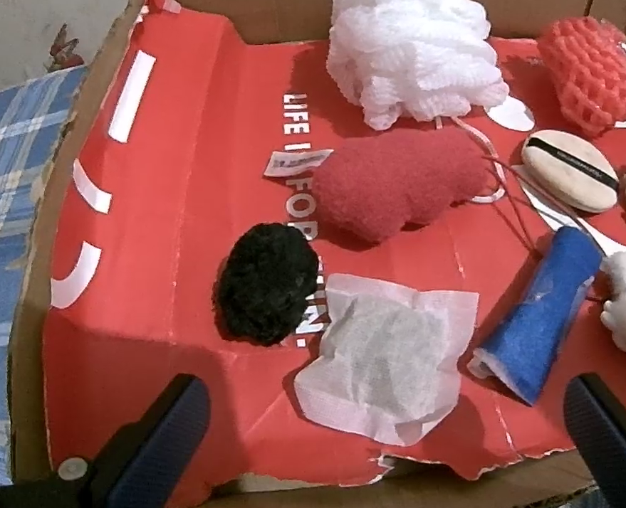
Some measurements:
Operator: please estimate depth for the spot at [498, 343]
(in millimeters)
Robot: 137mm
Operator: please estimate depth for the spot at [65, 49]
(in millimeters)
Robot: 1032mm
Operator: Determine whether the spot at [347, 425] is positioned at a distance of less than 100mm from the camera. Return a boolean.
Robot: False
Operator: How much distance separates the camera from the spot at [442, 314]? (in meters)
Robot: 0.151m
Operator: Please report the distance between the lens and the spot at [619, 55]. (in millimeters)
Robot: 178mm
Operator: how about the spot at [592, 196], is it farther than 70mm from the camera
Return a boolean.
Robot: True
